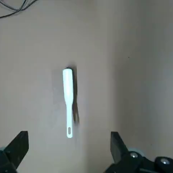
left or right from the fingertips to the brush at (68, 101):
left
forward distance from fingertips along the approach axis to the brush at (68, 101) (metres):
0.408
